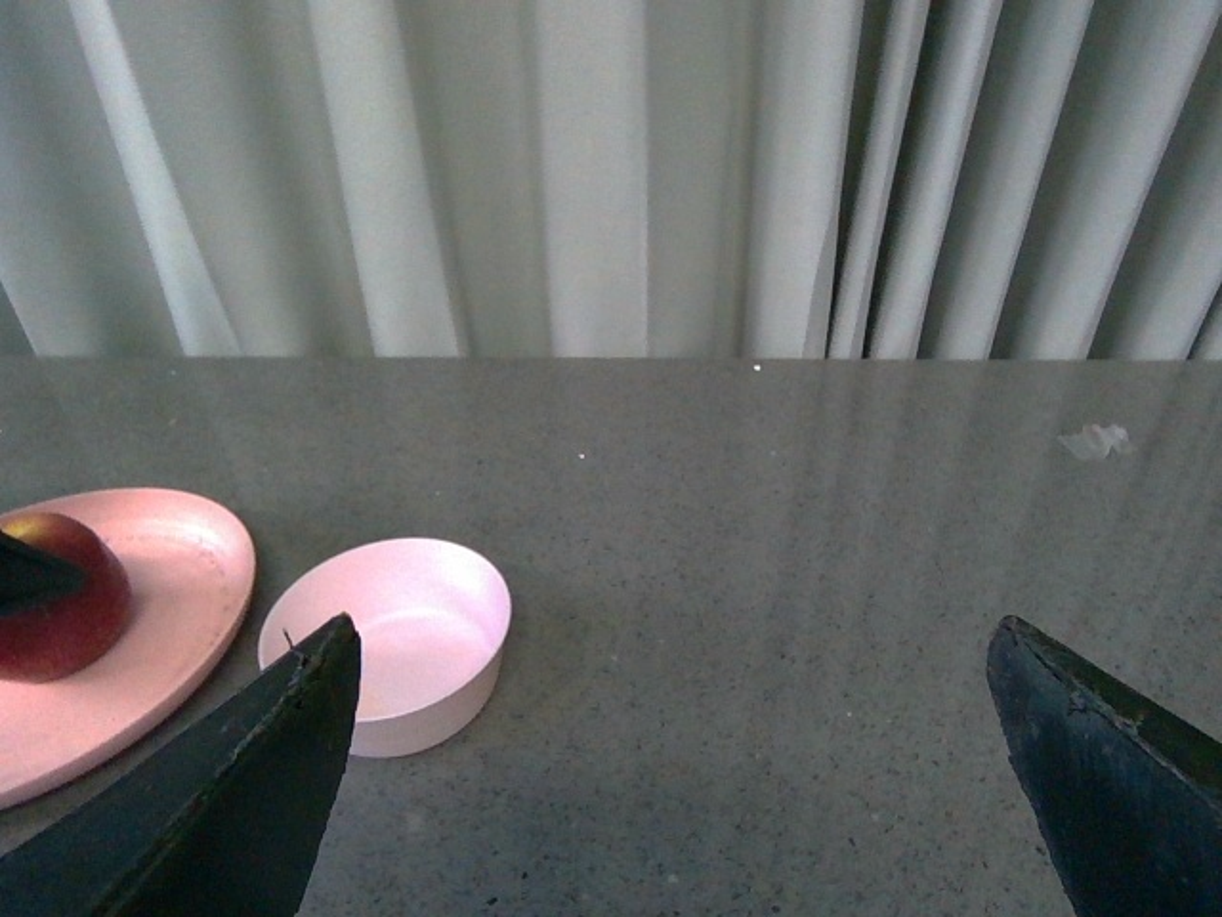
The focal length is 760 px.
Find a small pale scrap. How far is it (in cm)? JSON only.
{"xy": [1096, 440], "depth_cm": 59.3}
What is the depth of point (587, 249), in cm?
66.8
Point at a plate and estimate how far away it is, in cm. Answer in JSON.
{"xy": [184, 549], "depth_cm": 48.0}
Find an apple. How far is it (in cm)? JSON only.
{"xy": [52, 639], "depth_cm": 37.3}
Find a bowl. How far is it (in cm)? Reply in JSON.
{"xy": [426, 602], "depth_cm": 43.2}
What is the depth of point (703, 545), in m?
0.487
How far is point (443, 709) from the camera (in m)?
0.342
